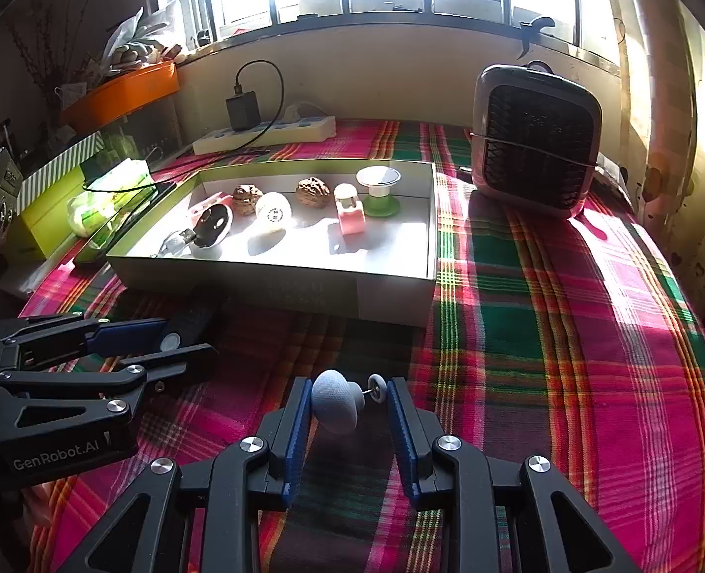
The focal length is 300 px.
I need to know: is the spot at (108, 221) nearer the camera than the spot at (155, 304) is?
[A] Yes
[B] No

B

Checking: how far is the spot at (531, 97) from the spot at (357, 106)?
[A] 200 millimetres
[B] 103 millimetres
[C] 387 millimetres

C

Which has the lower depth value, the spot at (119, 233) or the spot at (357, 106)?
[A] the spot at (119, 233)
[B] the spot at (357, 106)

A

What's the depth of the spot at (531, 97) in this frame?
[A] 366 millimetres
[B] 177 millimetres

B

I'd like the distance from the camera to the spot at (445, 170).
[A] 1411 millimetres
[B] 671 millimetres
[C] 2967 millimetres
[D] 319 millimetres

D

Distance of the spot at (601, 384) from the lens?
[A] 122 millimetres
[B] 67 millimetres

A

